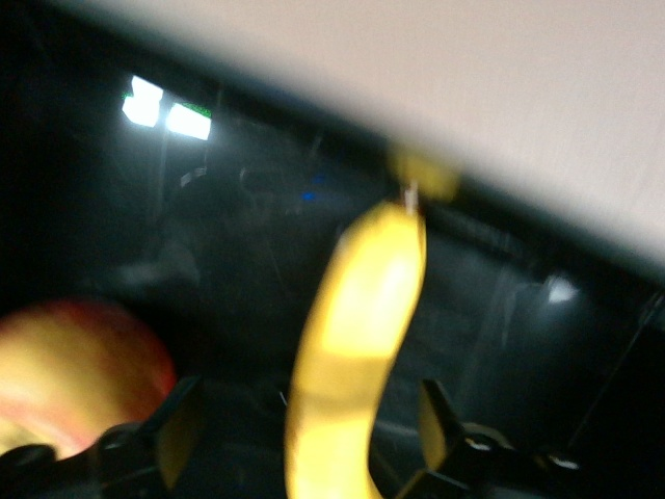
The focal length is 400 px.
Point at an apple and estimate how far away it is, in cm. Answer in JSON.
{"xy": [86, 369], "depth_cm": 13.0}
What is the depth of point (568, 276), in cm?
18.6
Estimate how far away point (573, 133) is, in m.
0.174
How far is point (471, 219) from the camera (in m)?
0.180
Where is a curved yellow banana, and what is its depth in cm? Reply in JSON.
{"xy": [361, 312], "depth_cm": 14.5}
